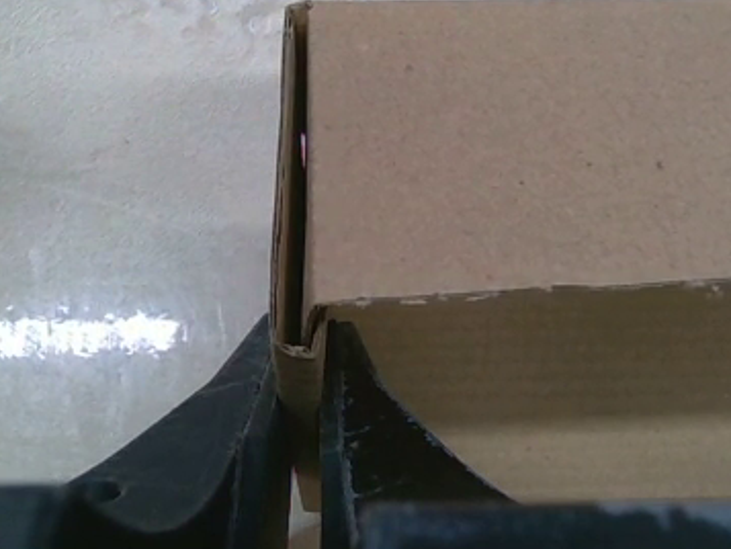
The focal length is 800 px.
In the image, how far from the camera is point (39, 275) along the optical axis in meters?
0.19

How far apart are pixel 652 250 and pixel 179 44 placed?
5.82 inches

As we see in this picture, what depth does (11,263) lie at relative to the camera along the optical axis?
0.611 ft

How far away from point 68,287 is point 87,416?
0.098ft

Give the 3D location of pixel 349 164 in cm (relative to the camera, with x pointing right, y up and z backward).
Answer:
(-0.2, 1.3, -9.4)

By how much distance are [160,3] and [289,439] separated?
0.15 meters

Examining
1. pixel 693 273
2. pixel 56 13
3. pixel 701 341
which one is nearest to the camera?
pixel 693 273

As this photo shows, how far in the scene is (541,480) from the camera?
178mm

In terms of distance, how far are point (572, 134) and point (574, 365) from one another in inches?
3.49

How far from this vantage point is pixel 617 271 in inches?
3.39

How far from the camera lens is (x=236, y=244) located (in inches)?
7.45

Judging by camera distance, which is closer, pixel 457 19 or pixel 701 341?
pixel 457 19

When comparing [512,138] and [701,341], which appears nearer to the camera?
[512,138]

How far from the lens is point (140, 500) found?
0.239ft

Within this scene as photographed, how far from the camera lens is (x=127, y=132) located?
0.636ft

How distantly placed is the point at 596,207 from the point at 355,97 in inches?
1.28

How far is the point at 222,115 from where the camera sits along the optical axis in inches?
7.69

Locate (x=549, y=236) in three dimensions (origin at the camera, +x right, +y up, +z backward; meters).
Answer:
(0.020, 0.004, -0.088)

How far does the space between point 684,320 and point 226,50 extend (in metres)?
0.13

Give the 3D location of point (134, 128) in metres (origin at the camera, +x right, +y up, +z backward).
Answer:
(-0.057, 0.036, -0.194)

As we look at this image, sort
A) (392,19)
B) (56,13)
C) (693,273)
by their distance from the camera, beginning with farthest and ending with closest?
(56,13) → (392,19) → (693,273)

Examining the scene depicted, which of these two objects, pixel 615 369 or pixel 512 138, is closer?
pixel 512 138

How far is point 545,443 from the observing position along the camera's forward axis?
0.582 ft
